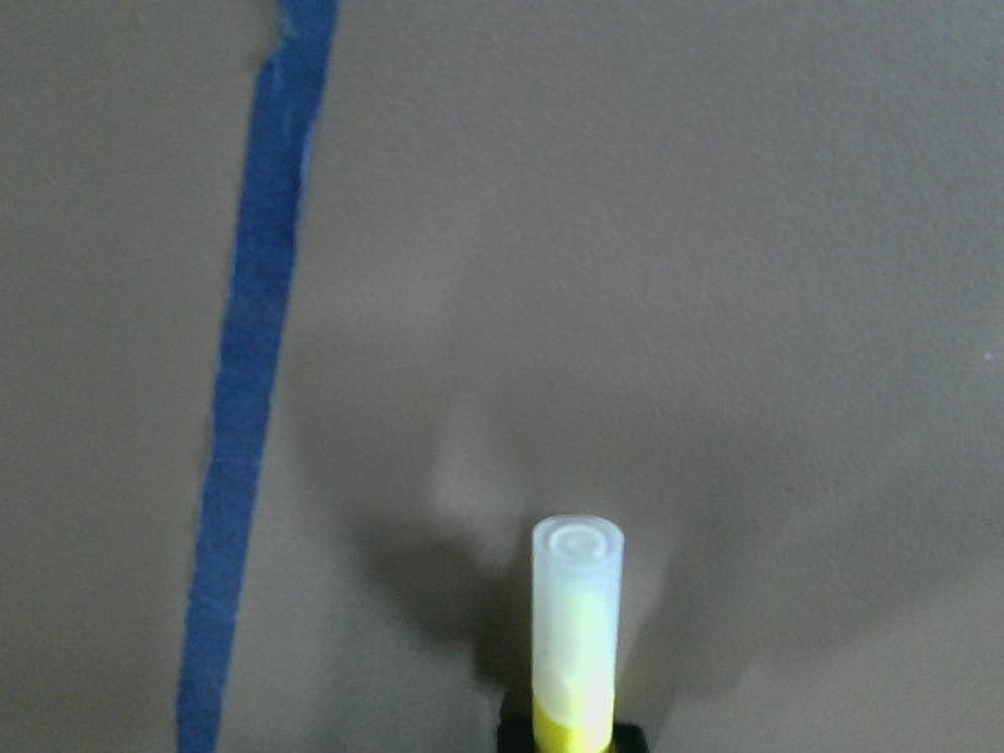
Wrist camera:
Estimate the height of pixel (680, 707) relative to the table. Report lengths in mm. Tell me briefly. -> Its height is 0 mm.
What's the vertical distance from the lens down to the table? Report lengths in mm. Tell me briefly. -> The camera is at 114 mm.
